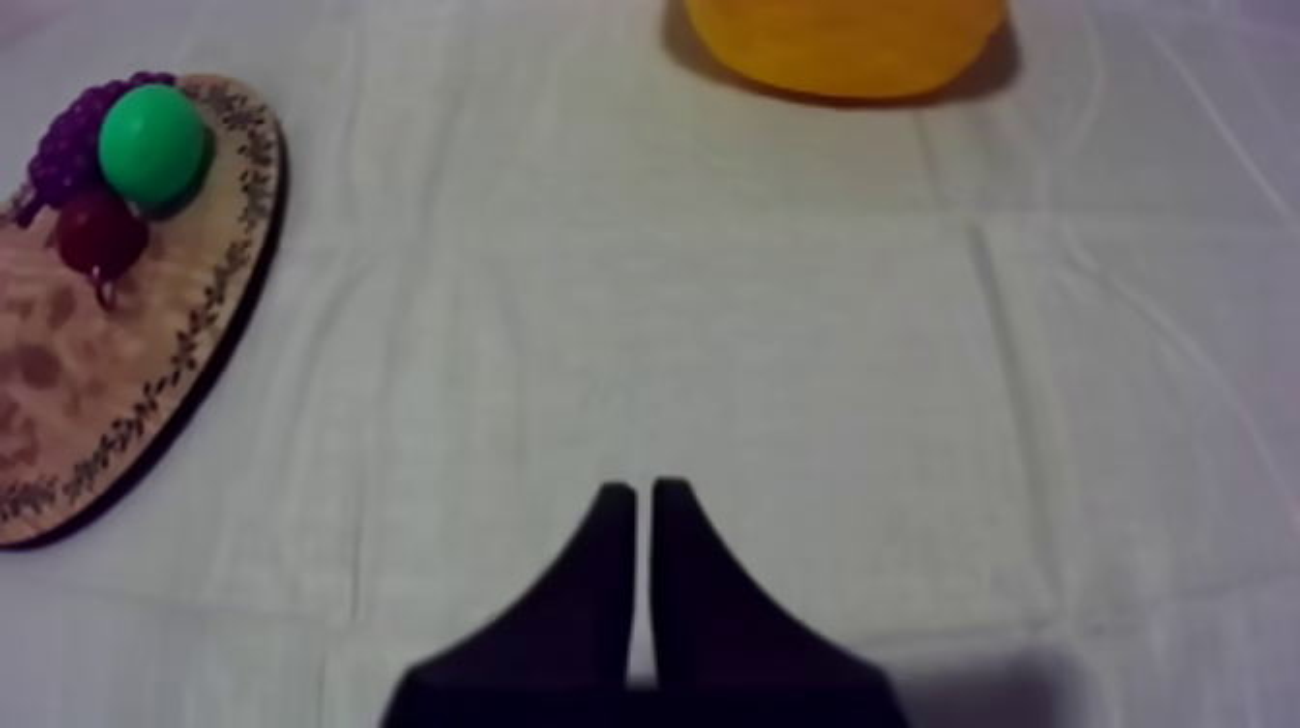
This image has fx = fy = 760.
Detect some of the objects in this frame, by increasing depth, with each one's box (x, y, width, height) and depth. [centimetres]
1. brown patterned oval board: [0, 76, 286, 472]; 28.7 cm
2. red toy cherry: [54, 188, 95, 122]; 30.0 cm
3. green plastic egg: [99, 85, 106, 124]; 30.4 cm
4. purple toy grapes: [15, 72, 161, 156]; 32.0 cm

